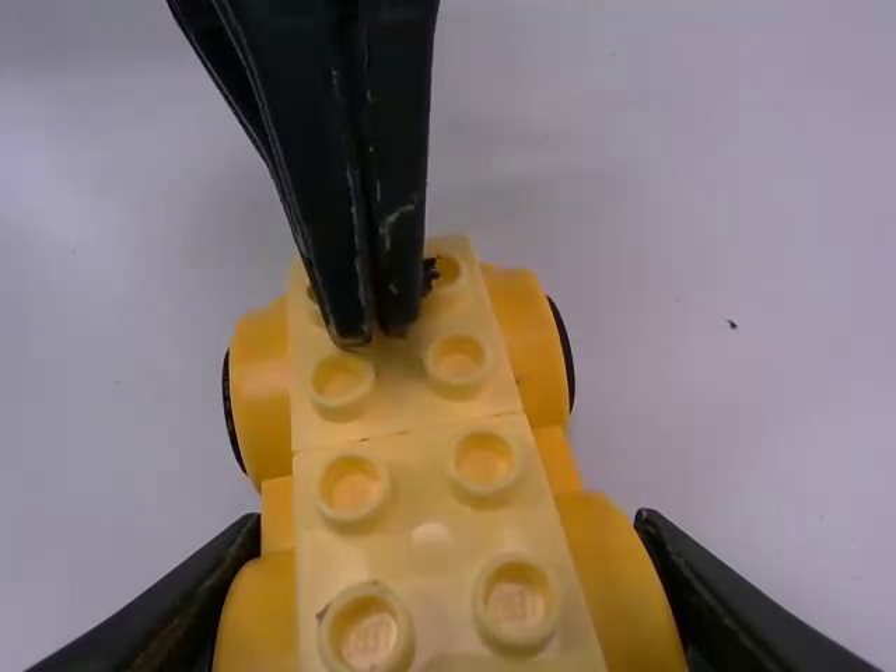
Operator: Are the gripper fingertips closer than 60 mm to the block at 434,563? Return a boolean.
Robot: True
